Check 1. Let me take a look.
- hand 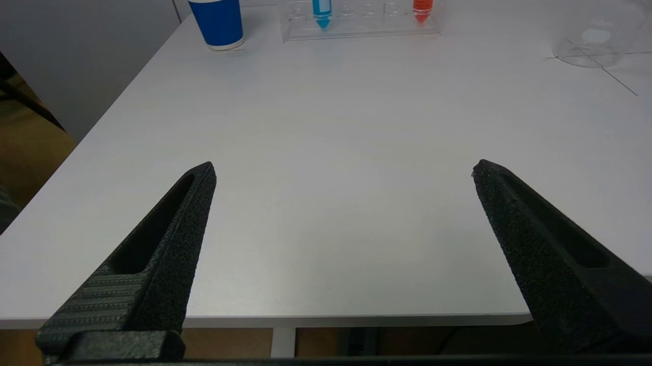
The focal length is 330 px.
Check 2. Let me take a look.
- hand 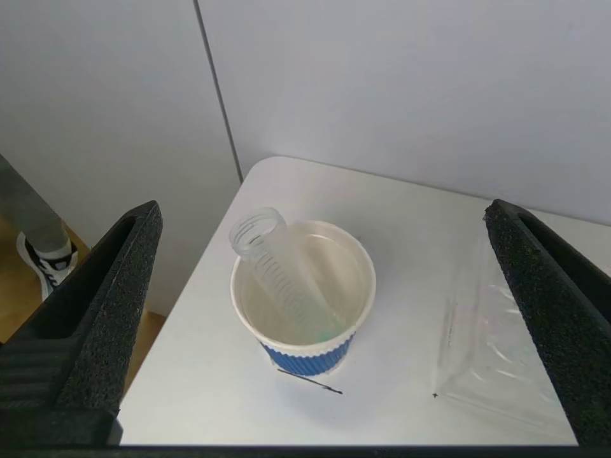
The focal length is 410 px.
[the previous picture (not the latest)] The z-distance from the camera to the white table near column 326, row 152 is 33 cm.
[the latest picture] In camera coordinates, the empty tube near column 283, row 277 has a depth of 27 cm.
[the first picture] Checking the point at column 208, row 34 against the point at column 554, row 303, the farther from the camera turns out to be the point at column 208, row 34.
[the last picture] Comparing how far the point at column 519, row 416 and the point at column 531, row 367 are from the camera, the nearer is the point at column 531, row 367.
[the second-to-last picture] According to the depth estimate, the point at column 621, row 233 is 24 cm from the camera.
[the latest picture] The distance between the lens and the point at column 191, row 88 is 38 cm.
